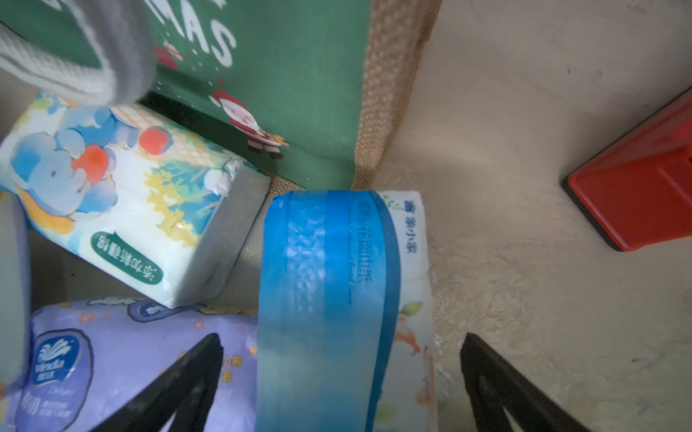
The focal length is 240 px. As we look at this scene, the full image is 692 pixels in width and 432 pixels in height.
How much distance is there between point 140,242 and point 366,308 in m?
0.125

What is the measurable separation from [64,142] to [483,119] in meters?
0.286

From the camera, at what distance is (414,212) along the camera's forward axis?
92 mm

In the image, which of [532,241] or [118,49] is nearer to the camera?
[118,49]

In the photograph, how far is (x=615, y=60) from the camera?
20.8cm

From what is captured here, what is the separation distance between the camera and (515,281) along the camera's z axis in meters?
0.176

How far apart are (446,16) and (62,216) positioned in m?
0.316

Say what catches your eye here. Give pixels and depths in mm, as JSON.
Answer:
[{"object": "deeper blue pack", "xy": [325, 280], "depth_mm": 86}]

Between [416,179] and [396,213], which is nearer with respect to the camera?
[396,213]

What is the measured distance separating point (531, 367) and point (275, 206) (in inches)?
7.76

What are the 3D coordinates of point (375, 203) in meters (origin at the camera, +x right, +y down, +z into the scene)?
(0.013, -0.004, 0.095)

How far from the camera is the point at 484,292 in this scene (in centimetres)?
17.6

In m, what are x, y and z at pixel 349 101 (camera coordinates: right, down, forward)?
(0.003, -0.039, 0.090)

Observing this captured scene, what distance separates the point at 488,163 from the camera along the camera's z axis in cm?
19.4

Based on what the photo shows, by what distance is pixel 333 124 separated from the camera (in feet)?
0.358

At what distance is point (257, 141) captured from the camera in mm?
183

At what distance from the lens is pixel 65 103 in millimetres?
145

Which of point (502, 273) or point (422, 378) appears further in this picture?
point (502, 273)
